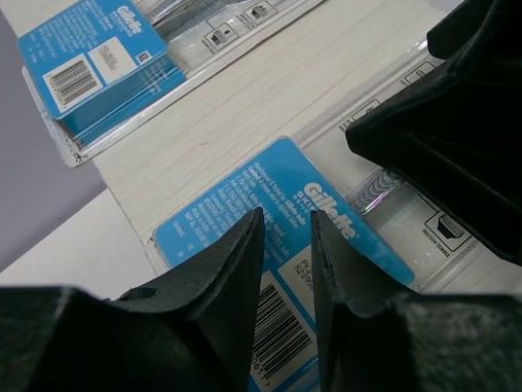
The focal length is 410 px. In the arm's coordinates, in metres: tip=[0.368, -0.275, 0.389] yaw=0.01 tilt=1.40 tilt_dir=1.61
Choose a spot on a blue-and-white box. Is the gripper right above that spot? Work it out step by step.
Blue-and-white box: pixel (100, 63)
Going straight down, the gripper lands at: (292, 224)
Gap right in the picture ~ -0.108 m
Gap up in the picture ~ 0.097 m
Picture right, in the arm's axes = (cos(yaw), sin(yaw)) = (cos(0.01), sin(0.01)) = (1.000, 0.010)
Picture up, in the arm's axes = (-sin(yaw), cos(yaw)) = (-0.010, 1.000)
Move = gap right * picture right + gap up * picture up = -0.108 * (1.000, 0.010) + 0.097 * (-0.010, 1.000) = (-0.109, 0.096) m
New position = tip + move = (0.368, -0.275) + (-0.109, 0.096) = (0.259, -0.179) m
Length of the move = sqrt((-0.109)**2 + 0.096**2) = 0.145 m
Lined up (within 0.02 m)? 0.145 >= 0.02, so no
